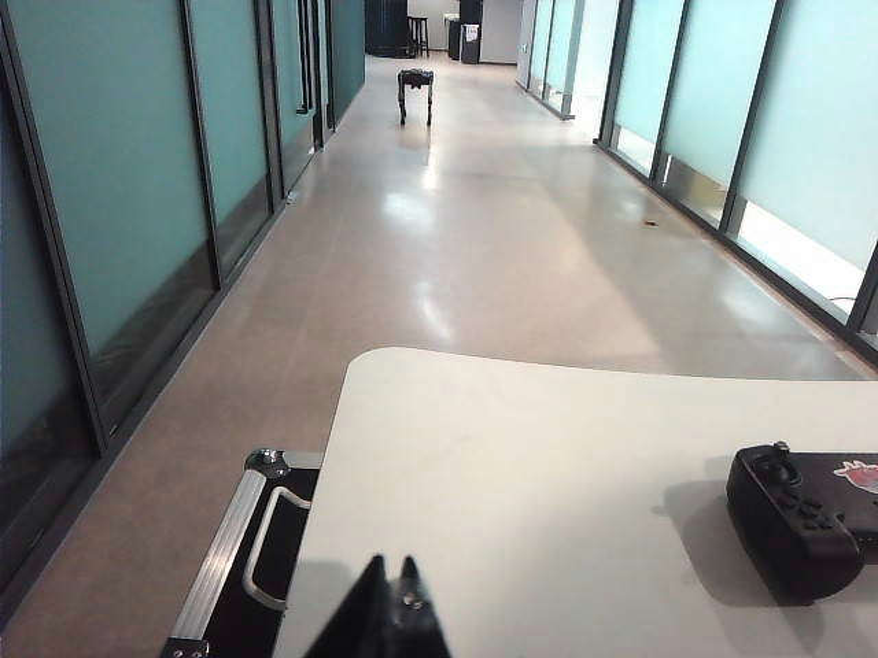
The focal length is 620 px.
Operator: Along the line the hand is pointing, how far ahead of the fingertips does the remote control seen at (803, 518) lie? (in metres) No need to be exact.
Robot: 0.22 metres more.
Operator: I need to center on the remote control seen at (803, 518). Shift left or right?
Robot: Right.
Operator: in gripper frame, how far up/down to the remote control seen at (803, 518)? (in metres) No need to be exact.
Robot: You'd move 0.21 metres down.
